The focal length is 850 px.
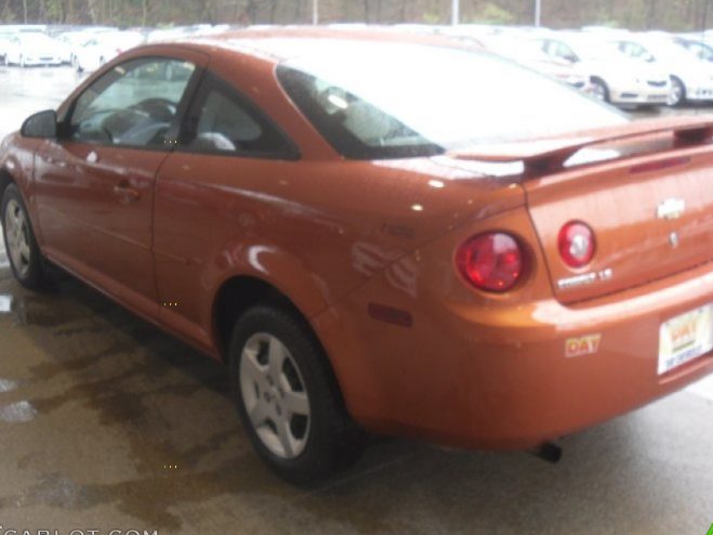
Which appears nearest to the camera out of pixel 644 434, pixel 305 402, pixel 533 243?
pixel 533 243

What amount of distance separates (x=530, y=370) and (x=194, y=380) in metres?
2.01

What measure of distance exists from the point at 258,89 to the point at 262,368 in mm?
976

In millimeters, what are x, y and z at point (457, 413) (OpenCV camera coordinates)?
(277, 400, 2342)

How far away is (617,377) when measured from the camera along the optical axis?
2.38m

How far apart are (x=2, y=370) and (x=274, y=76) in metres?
2.00

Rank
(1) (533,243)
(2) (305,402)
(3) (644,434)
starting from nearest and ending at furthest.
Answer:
1. (1) (533,243)
2. (2) (305,402)
3. (3) (644,434)

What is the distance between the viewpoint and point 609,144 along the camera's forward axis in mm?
2606

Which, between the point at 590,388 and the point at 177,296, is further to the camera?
the point at 177,296

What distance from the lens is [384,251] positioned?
2405mm

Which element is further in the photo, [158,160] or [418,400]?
[158,160]

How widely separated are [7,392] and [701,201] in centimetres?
290

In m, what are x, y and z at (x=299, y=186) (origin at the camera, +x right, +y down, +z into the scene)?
(-0.18, -0.26, 2.71)

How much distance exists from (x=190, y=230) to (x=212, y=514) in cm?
102

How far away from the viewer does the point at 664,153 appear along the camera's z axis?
8.50ft

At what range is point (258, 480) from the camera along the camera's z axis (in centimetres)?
300

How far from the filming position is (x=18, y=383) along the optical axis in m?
3.80

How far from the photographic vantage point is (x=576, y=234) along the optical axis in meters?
2.33

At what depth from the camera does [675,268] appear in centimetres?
256

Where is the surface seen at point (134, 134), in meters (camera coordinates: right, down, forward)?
(-0.95, -0.57, 3.67)

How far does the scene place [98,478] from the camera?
3.03 metres

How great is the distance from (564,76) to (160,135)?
10.1 meters
